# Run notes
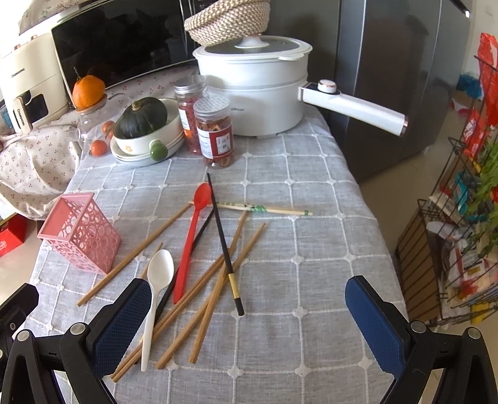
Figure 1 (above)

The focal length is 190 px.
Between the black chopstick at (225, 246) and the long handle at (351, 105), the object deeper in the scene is the long handle.
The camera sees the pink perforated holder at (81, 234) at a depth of 22.5 cm.
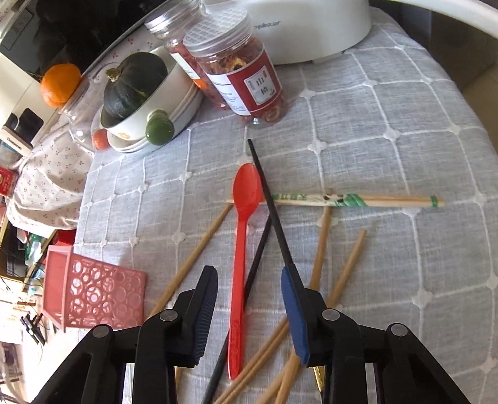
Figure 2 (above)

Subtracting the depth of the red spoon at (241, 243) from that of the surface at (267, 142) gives 4.0 cm.
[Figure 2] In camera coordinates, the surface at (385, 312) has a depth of 13.2 cm.
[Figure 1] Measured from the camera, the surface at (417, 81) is 52.9 cm away.
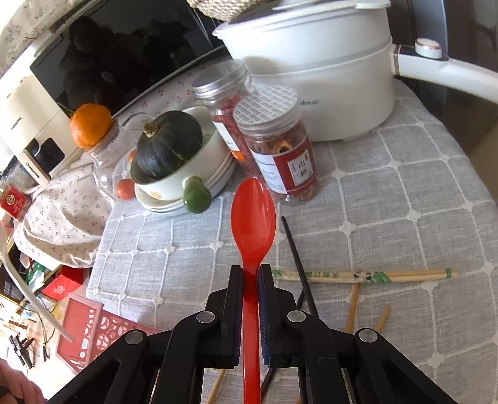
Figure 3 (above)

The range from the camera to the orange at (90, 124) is 27.7 cm.
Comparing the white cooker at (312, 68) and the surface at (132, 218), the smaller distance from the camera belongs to the white cooker at (312, 68).
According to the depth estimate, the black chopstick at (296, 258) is 21.0 cm from the camera.
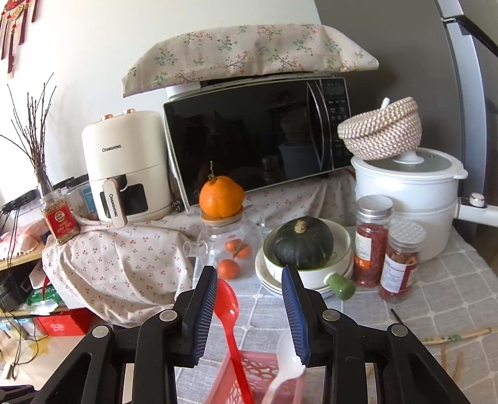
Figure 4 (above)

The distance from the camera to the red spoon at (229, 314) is 18.8 cm.
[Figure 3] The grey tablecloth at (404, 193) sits 20.5 cm from the camera.
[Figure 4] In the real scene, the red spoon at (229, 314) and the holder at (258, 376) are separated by 7.8 cm, point to point.
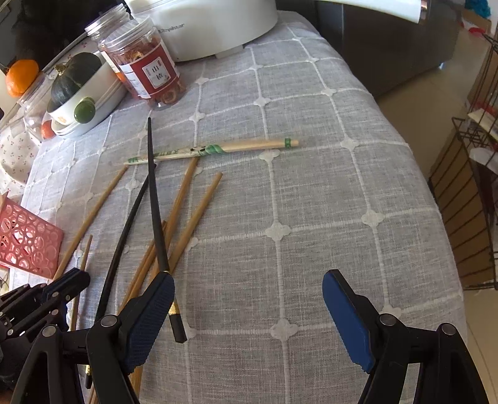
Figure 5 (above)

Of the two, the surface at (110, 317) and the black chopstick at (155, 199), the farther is the black chopstick at (155, 199).
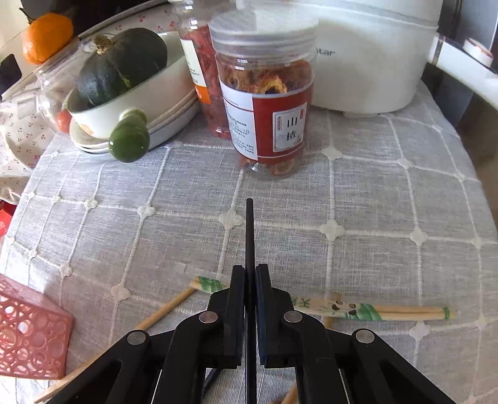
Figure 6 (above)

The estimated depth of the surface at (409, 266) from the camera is 13.2 cm.
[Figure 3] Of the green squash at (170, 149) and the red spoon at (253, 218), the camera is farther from the green squash.
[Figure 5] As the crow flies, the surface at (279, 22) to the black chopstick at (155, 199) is 36.6 cm.
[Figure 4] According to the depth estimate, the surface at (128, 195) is 51.5 cm from the camera.
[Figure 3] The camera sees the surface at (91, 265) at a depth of 58.5 cm.
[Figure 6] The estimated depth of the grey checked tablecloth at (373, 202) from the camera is 16.0 cm.
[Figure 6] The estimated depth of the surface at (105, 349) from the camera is 12.3 cm.
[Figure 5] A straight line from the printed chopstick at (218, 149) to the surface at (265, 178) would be 5.2 cm long.
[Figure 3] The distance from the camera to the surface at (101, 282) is 30.1 cm.
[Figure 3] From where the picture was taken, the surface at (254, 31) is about 17.5 cm away.
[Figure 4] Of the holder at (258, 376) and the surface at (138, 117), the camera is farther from the surface at (138, 117).
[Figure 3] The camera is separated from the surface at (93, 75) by 32.1 cm.
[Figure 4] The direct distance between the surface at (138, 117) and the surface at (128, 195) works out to 19.6 cm.
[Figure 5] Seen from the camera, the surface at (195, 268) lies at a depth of 16.8 cm.
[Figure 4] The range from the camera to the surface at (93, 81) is 59.7 cm.
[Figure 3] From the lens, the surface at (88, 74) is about 31.3 cm away.
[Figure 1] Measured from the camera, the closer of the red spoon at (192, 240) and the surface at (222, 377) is the surface at (222, 377).
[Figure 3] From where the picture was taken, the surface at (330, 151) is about 27.7 cm away.
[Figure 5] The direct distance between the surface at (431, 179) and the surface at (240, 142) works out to 48.3 cm.
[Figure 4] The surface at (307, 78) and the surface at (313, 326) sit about 54.8 cm from each other.
